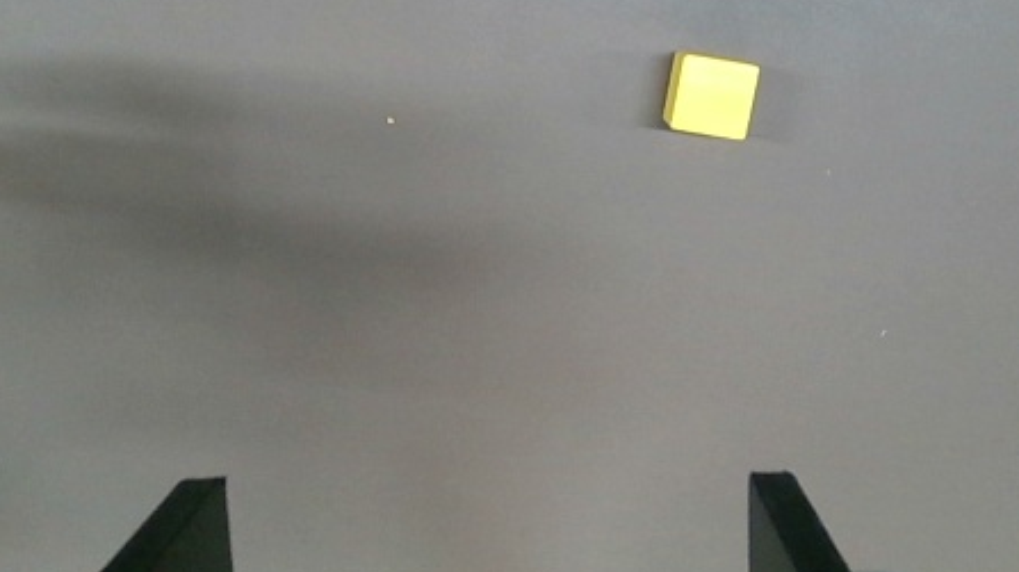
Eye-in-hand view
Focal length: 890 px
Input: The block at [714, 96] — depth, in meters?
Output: about 0.573 meters
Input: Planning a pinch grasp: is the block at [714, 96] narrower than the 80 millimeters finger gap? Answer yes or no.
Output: yes
